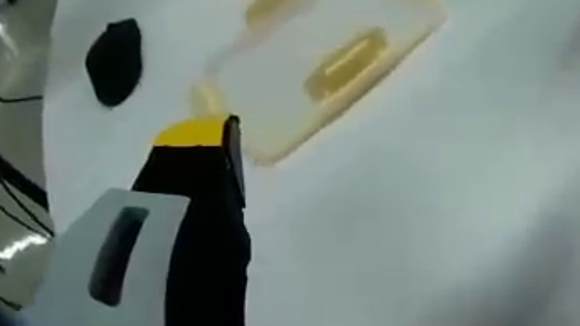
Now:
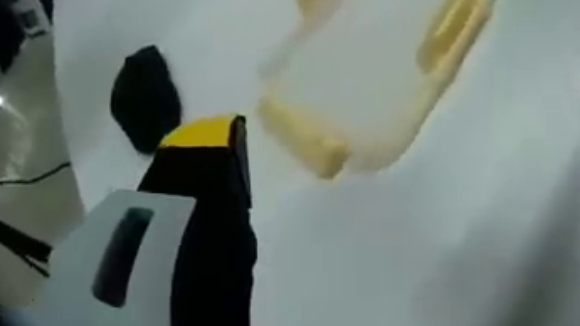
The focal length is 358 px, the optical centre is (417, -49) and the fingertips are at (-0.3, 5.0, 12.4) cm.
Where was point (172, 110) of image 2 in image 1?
[135, 75]
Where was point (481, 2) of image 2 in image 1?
[383, 55]
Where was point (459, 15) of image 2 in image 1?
[355, 61]
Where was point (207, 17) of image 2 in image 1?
[184, 8]
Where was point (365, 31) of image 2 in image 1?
[290, 55]
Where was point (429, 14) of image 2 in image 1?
[326, 53]
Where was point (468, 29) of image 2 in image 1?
[366, 75]
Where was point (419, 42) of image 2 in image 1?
[308, 75]
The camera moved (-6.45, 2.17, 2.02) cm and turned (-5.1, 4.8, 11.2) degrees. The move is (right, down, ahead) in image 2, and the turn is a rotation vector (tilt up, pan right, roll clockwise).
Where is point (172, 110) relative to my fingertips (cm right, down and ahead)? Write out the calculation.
In image 1: (135, 75)
Lens distortion: too large to triangulate
Estimated depth ≈ 19.2 cm
Right of the camera ≈ -17.5 cm
Down from the camera ≈ 11.3 cm
From the fingertips = (right, down, depth) − fingertips = (-17.5, 11.3, 19.2) − (-0.3, 5.0, 12.4) = (-17.2, 6.3, 6.8) cm
If I closed now, would that point be between the fingertips? no
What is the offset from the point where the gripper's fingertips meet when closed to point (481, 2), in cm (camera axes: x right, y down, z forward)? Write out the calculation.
In image 1: (383, 55)
Lens distortion: small
With the camera's turn undone = (383, 55) rotated by (5.1, -4.8, -11.2) degrees = (371, 30)
Shift in x = 371 − 481 = -110 px
Pixels from centre = 371 − 417 = -46 px
Depth = (focal length × move right − pixels from centre × move ahead) ÷ shift = (358 × (-6.45) − (-46) × 2.02) ÷ (-110) = (-2309.1 − (-92.92)) ÷ (-110) = -2216.18 ÷ (-110) = 20.1 cm
Right of the camera = (x − centre x) × depth ÷ focal length = (481 − 417) × 20.1 ÷ 358 = 3.6 cm
Down from the camera = (y − centre y) × depth ÷ focal length = (2 − (-49)) × 20.1 ÷ 358 = 2.9 cm
From the fingertips = (right, down, depth) − fingertips = (3.6, 2.9, 20.1) − (-0.3, 5.0, 12.4) = (3.9, -2.1, 7.7) cm
If I closed now, would that point be between the fingertips? no
